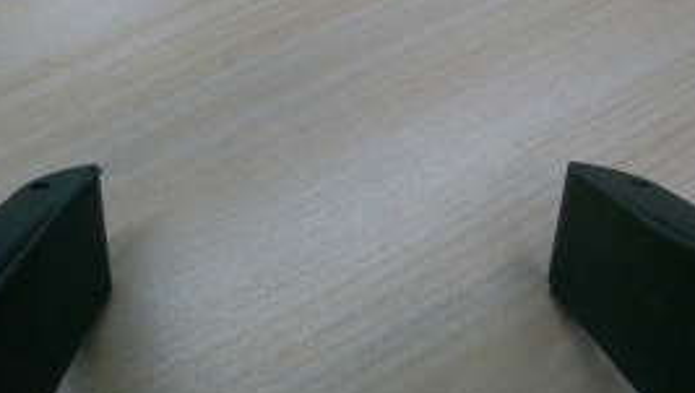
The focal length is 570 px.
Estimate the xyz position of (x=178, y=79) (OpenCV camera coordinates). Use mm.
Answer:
(-39, -27, 124)

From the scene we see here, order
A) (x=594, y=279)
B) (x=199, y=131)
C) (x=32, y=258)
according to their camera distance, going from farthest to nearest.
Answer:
(x=199, y=131) > (x=594, y=279) > (x=32, y=258)

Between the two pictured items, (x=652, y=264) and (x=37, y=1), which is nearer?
(x=652, y=264)

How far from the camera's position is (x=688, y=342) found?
0.242ft

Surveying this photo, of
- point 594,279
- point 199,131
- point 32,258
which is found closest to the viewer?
point 32,258

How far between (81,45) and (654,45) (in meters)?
0.14

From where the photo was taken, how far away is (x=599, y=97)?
0.444 ft

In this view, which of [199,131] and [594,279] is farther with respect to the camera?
[199,131]

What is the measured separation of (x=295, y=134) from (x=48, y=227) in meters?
0.06

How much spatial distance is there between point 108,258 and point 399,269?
5.5 cm

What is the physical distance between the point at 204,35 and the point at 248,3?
0.047 feet

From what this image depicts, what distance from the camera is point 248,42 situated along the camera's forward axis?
0.13 metres

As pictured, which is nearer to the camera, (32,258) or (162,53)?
(32,258)

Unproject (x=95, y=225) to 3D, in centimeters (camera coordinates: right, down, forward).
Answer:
(-3.8, 0.4, 8.3)

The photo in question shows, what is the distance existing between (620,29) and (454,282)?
81 mm

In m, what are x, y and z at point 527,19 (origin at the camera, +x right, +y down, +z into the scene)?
(0.044, -0.044, 0.143)

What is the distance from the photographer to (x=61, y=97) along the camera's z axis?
119 mm

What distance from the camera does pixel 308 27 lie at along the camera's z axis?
13.4cm

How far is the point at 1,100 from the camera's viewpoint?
0.383ft

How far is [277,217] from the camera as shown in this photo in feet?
0.37

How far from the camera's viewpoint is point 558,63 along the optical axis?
0.14 m

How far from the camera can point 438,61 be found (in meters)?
0.13
